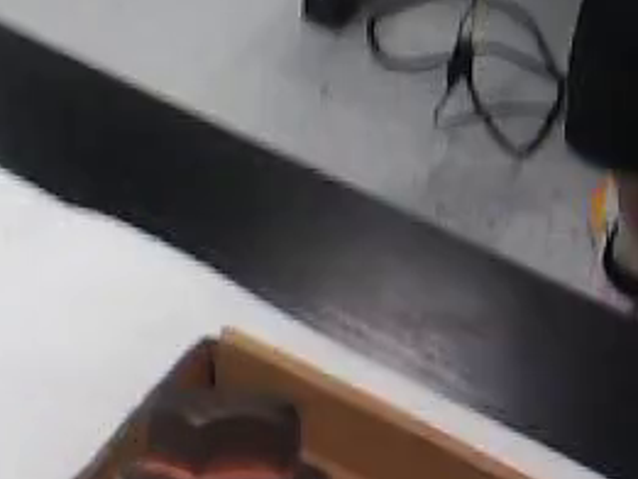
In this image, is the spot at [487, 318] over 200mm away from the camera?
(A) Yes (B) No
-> (A)
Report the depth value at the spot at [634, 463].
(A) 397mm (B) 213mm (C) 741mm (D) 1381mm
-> (A)
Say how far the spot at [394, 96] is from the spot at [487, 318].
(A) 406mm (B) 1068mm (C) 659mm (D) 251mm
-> (B)
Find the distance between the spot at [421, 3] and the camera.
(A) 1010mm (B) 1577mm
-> (B)
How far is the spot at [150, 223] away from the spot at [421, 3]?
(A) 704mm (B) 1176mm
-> (B)
